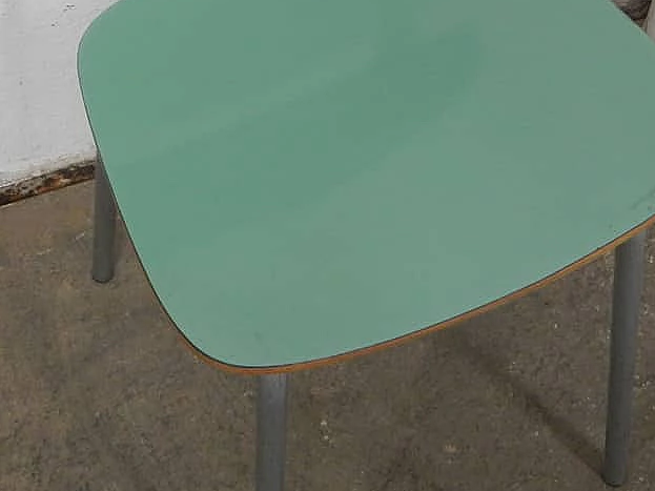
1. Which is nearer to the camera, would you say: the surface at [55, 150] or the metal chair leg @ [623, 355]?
metal chair leg @ [623, 355]
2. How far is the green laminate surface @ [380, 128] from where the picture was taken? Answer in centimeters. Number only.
96.6
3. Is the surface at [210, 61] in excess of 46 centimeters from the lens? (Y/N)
Y
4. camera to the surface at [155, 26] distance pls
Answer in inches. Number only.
40.1
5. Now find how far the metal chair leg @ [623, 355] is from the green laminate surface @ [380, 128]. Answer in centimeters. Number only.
28.2
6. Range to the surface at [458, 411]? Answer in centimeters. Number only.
126.5
